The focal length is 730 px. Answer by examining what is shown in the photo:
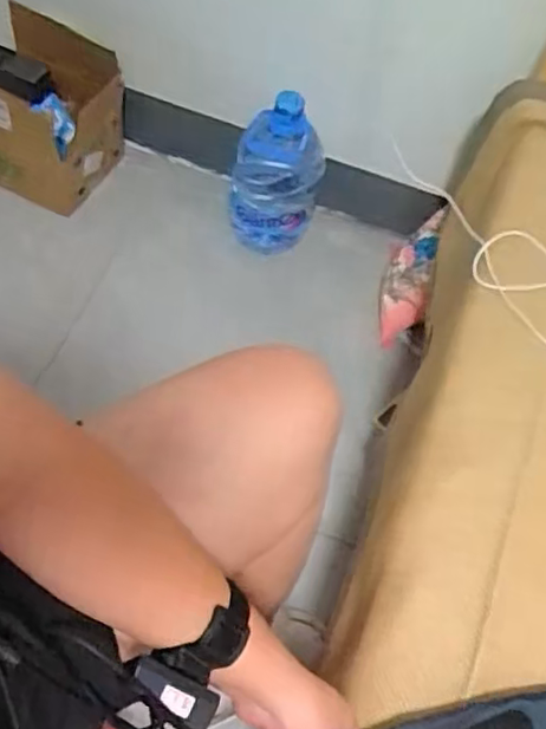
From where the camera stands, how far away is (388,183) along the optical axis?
139.3cm

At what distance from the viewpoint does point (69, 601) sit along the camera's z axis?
49.0 centimetres

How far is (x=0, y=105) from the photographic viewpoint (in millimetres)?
1212

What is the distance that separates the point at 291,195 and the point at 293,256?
14.4cm

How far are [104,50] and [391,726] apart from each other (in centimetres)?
117.2

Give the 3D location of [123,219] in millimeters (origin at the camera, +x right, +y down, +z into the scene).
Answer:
(-274, -263, 1351)

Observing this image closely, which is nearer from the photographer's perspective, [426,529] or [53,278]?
[426,529]

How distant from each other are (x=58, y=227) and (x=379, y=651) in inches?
40.18

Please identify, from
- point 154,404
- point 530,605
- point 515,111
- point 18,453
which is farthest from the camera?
point 515,111

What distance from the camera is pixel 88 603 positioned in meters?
0.489

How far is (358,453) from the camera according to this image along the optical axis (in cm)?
121.9

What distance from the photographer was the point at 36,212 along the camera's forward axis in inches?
54.36

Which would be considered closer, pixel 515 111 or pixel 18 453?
pixel 18 453

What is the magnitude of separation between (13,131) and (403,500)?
36.80 inches

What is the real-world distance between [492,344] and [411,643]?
353mm

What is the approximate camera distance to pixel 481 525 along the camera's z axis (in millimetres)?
726

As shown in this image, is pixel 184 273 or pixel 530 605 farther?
pixel 184 273

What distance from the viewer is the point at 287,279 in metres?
1.369

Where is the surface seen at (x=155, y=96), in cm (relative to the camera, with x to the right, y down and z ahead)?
(-21.9, -49.1, 139.2)

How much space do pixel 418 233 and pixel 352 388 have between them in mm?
289

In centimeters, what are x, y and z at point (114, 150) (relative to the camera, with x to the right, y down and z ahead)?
(-30.1, -40.0, 140.9)

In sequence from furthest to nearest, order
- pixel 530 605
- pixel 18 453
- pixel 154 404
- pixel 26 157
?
pixel 26 157 → pixel 530 605 → pixel 154 404 → pixel 18 453

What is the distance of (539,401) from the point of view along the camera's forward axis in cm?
79.5
